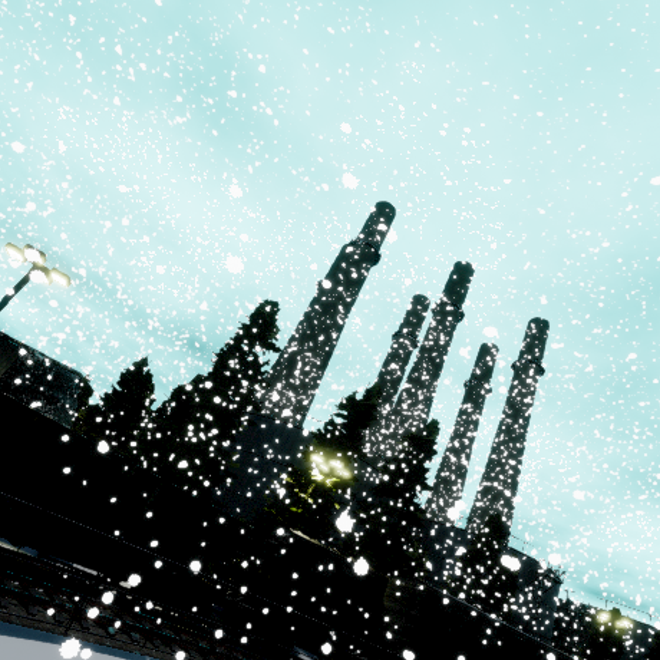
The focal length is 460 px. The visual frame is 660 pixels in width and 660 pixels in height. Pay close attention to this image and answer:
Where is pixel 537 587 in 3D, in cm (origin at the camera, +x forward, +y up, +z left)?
(3763, -2339, -1863)

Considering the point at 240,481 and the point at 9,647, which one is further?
the point at 240,481

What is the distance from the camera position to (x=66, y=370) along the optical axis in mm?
30281

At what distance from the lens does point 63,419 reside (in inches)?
1431

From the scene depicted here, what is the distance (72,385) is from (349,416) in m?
19.9

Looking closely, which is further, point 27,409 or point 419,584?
point 419,584

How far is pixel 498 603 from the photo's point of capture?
32.3 meters

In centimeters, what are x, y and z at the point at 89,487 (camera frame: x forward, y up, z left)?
(1544, -546, 804)

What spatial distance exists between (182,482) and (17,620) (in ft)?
60.6

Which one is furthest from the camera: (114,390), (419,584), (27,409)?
(114,390)

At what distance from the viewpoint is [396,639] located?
1715 cm

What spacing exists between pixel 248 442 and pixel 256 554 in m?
10.5

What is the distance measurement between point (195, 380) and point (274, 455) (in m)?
8.11

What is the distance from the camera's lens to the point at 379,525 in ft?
93.1

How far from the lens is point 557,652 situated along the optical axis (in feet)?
61.4

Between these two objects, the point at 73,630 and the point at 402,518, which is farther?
the point at 402,518

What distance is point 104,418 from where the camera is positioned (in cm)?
2357

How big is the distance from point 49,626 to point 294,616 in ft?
37.2

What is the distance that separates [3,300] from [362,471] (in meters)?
22.5

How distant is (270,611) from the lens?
18.3 metres

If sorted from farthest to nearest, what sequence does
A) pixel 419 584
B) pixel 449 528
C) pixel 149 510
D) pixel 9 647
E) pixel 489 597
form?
pixel 449 528 → pixel 489 597 → pixel 419 584 → pixel 149 510 → pixel 9 647

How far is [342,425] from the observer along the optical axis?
93.1ft

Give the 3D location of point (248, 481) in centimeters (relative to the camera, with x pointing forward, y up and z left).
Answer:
(3228, -1120, 575)
